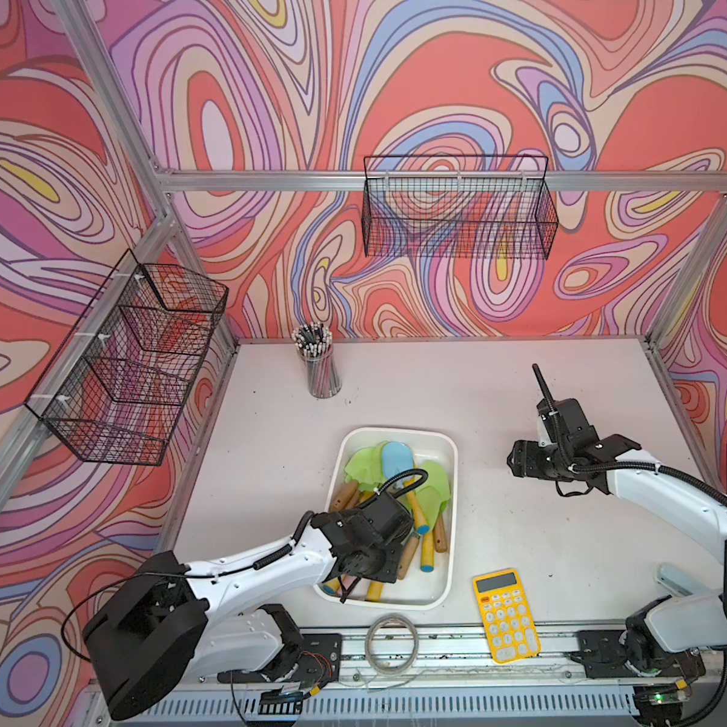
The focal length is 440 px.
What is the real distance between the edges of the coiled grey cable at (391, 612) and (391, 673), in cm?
9.3
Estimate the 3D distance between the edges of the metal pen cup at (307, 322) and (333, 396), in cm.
19.5
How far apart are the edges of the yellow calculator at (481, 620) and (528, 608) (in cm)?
8.6
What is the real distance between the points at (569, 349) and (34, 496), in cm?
117.0
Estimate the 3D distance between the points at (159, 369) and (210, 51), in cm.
60.1
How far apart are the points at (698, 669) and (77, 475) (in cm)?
106.5
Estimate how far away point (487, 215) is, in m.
1.00
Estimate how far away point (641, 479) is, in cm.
56.6
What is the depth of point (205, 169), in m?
0.90
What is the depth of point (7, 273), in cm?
59.8
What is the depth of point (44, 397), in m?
0.63
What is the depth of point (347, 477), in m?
0.94
